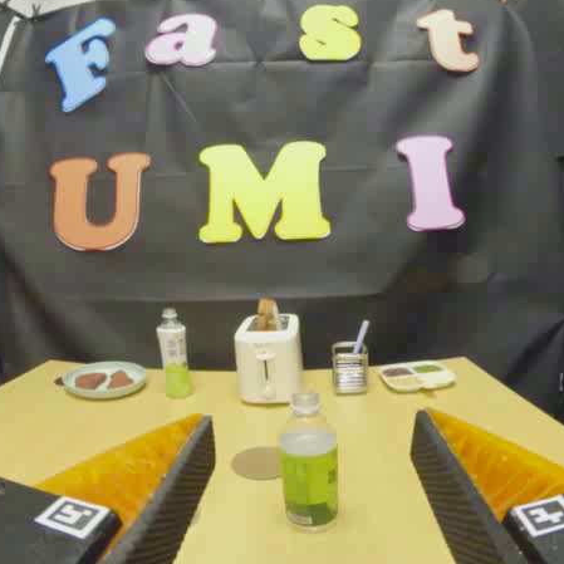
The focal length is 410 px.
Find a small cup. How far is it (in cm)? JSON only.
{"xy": [351, 369], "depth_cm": 79.7}
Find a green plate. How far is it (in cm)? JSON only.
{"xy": [104, 379], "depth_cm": 79.3}
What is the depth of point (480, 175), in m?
1.07
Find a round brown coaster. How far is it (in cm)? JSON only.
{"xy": [258, 464], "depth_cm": 51.2}
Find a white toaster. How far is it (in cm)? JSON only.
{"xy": [268, 358], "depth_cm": 72.6}
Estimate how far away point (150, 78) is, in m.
1.04
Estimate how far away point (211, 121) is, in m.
1.05
